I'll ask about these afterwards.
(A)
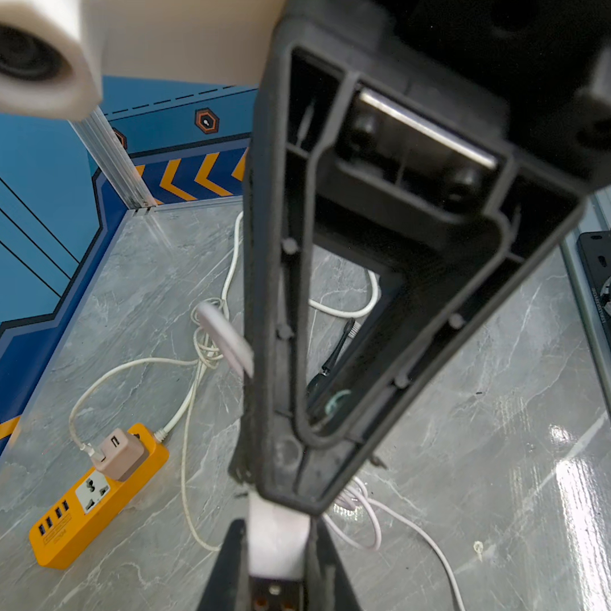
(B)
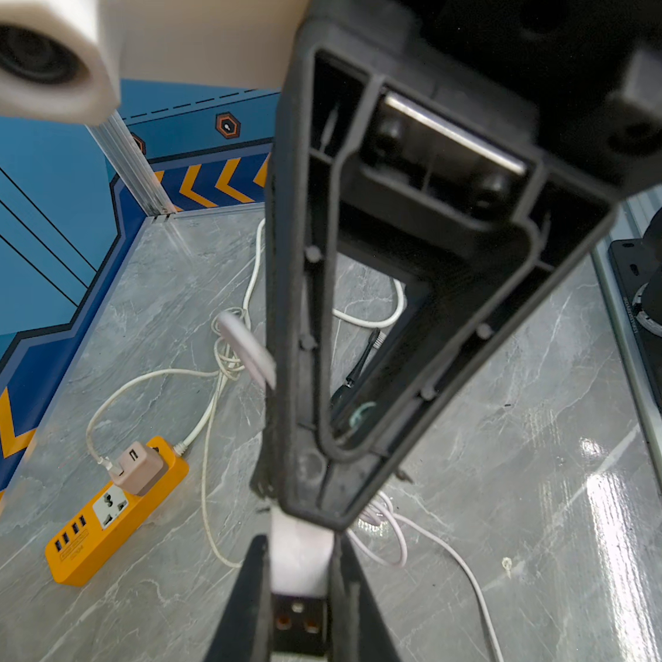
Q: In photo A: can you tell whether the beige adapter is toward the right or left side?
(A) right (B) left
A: (B) left
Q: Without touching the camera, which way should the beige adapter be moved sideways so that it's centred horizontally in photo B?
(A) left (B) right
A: (B) right
